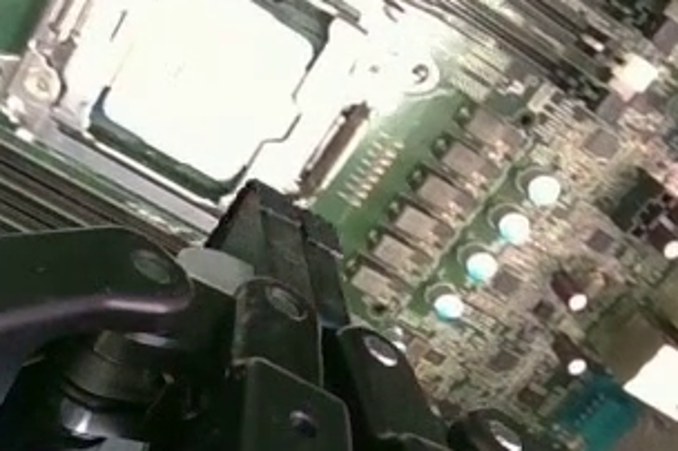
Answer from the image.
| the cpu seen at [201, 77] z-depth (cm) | 22 |
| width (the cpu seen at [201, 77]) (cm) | 5 |
